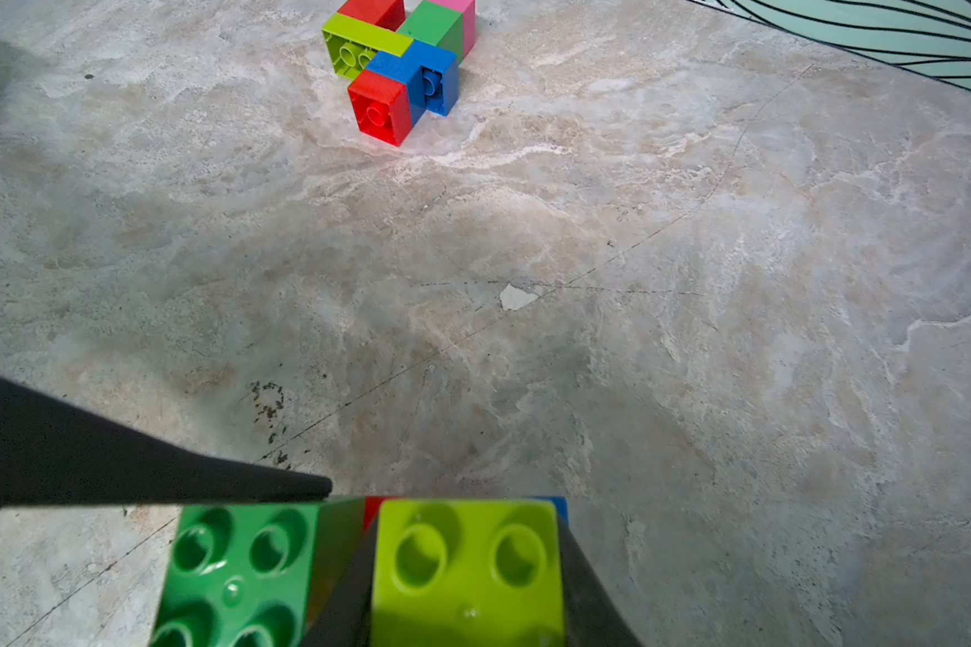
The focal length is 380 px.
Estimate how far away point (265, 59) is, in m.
0.297
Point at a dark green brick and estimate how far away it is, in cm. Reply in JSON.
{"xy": [238, 563], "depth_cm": 7.6}
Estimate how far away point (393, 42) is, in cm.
25.3
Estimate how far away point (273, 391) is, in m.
0.194
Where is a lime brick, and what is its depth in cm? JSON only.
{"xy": [467, 563], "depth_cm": 6.1}
